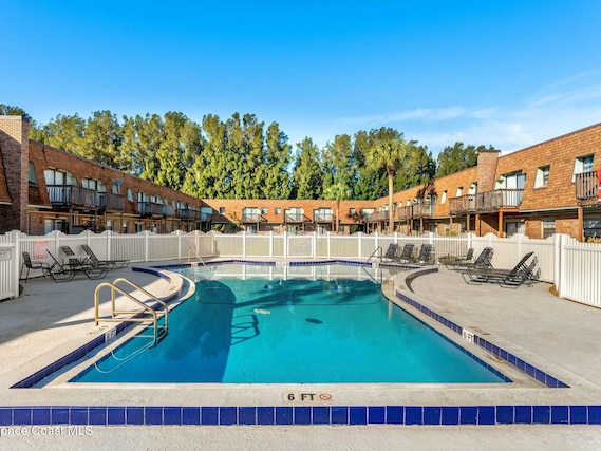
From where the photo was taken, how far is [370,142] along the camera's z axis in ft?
189

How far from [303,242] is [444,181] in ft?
44.2

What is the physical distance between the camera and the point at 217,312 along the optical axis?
8209 mm

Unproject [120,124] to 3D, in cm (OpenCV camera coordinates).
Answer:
(-2881, -1626, 5444)

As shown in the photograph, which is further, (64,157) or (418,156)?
(418,156)

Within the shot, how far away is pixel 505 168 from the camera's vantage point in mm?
21086

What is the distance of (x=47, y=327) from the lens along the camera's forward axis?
576 centimetres

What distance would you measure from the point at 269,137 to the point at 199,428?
171ft

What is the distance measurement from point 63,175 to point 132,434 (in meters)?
20.6

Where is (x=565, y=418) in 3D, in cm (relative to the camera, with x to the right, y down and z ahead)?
(251, 183, 339)

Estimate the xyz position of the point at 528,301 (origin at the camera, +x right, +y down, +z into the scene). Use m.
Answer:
(5.41, 1.80, 8.45)

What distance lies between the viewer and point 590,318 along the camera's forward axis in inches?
268

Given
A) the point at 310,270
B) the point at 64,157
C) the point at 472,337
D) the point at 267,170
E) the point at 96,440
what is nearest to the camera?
the point at 96,440

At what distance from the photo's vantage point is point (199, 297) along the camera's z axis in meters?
9.55

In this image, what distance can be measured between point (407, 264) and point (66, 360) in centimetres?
1468

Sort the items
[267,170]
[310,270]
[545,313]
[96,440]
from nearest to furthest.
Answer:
1. [96,440]
2. [545,313]
3. [310,270]
4. [267,170]

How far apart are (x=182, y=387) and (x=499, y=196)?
20.0 m

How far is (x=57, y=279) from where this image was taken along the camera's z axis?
11.3 meters

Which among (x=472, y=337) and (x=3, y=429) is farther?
(x=472, y=337)

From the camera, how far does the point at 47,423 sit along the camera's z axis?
3152 mm

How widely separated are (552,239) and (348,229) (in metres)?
33.4

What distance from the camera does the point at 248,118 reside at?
53.1m

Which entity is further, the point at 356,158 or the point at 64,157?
the point at 356,158
